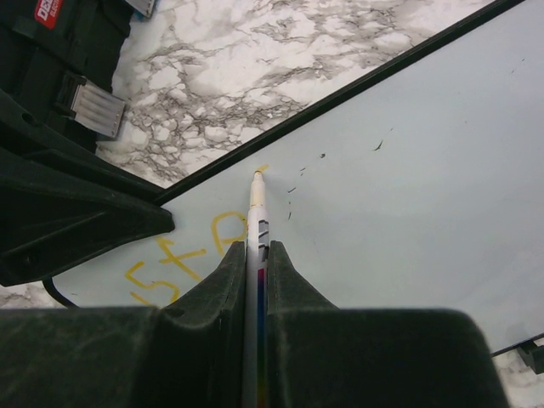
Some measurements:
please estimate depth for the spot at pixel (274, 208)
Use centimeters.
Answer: 19.8 centimeters, roughly.
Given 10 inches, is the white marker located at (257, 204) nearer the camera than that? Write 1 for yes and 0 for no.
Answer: 1
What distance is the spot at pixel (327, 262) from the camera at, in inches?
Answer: I'd say 8.9 inches.
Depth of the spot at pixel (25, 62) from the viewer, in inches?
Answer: Roughly 16.4 inches from the viewpoint.
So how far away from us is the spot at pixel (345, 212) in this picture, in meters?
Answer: Roughly 0.203 meters.
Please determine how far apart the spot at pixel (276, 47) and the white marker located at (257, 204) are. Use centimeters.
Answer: Straight line: 39.6 centimeters.
